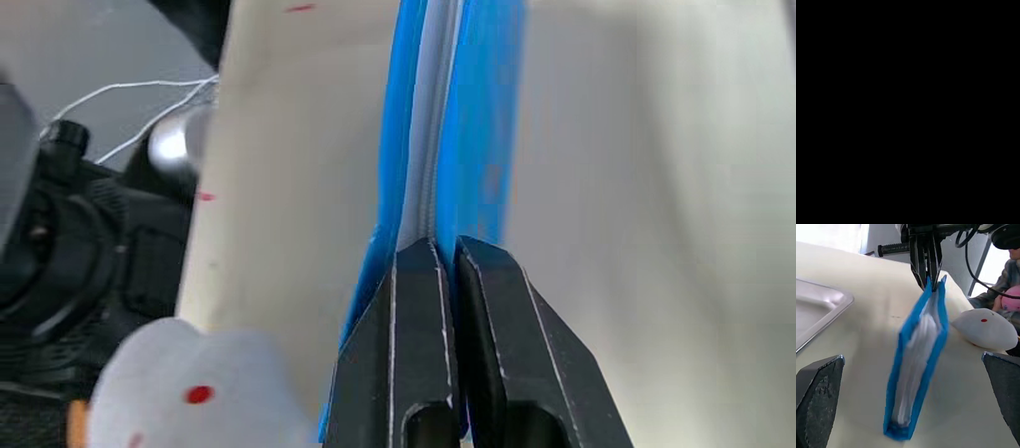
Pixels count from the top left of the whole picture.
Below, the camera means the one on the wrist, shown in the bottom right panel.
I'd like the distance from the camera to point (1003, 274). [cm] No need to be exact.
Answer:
109 centimeters
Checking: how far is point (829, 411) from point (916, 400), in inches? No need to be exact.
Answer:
3 inches
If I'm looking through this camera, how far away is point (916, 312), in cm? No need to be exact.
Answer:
15 centimeters
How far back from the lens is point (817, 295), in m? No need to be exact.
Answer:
0.30 meters
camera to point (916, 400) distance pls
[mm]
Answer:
135 millimeters
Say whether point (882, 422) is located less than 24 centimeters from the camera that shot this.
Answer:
yes
